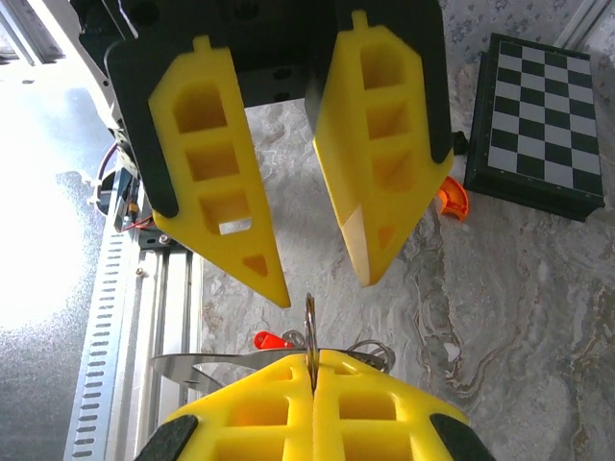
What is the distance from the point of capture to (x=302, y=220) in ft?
1.711

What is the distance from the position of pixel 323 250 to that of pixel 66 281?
1.064 feet

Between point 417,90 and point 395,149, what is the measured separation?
15 mm

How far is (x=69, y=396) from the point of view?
397 mm

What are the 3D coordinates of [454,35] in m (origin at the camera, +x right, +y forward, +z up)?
(0.285, 0.729, 0.384)

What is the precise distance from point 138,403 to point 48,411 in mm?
91

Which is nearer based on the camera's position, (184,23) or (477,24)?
(184,23)

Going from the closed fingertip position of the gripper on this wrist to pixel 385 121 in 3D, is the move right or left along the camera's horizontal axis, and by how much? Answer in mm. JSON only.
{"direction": "right", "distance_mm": 19}

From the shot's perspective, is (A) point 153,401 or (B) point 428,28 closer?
(B) point 428,28

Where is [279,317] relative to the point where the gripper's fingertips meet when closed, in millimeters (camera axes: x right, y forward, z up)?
(-37, 357, -68)

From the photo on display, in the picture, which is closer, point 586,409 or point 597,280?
point 586,409

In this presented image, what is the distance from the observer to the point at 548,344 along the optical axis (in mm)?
449

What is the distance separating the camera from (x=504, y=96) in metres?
0.614

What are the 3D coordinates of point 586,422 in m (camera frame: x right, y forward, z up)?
(0.304, 0.407, -0.210)

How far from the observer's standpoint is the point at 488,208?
21.51 inches

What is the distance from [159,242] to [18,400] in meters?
0.219

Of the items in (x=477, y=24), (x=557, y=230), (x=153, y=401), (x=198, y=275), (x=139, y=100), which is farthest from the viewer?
(x=477, y=24)

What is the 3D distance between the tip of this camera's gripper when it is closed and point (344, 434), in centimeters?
3.5

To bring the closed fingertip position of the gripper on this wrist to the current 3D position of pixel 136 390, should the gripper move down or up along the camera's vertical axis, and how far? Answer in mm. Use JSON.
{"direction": "down", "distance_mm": 138}

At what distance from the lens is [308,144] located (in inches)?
23.35

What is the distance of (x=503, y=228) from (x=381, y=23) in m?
0.516

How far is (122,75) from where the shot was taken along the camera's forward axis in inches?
3.16

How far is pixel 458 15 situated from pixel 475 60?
0.351 feet

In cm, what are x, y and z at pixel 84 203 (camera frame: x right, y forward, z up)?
(-31.3, 51.9, 3.9)

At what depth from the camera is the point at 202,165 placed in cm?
9.1

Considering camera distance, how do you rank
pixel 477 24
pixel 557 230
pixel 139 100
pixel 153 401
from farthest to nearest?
pixel 477 24, pixel 557 230, pixel 153 401, pixel 139 100

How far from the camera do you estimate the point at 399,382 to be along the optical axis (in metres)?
0.075
